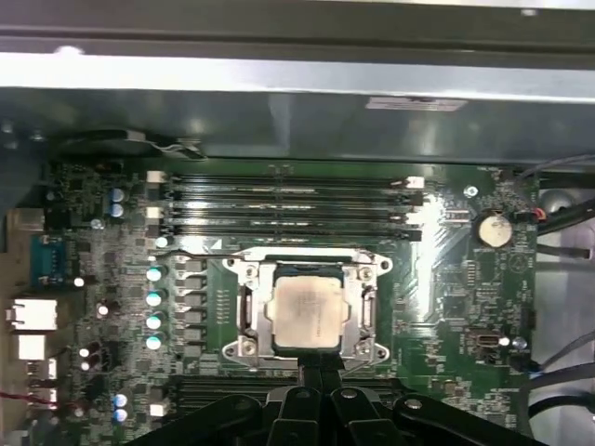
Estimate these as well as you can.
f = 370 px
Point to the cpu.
column 305, row 312
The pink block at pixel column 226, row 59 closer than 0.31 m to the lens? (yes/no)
Not in view.
